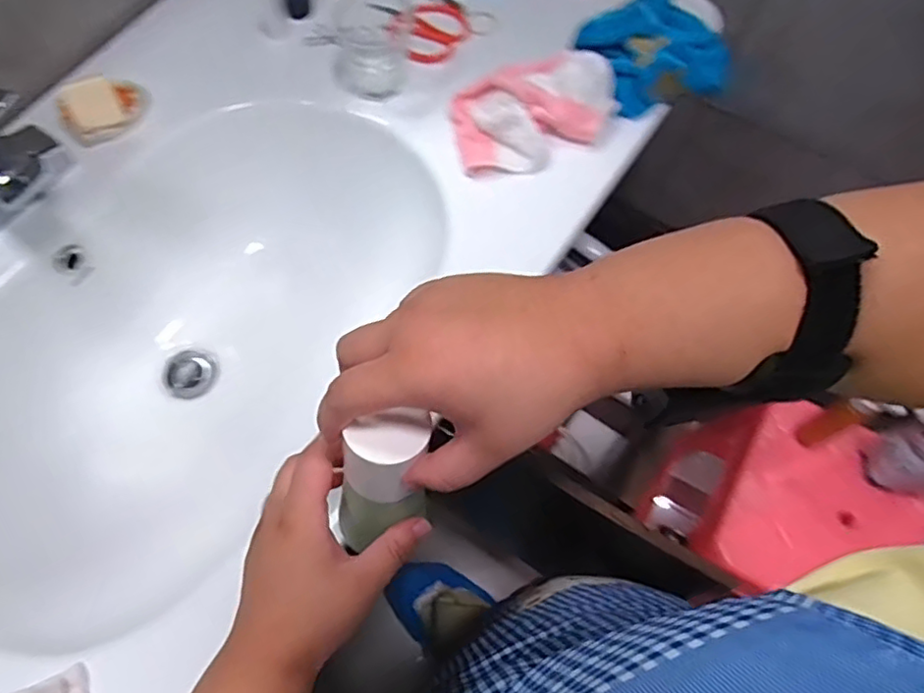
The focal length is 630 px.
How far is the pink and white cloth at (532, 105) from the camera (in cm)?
58.1
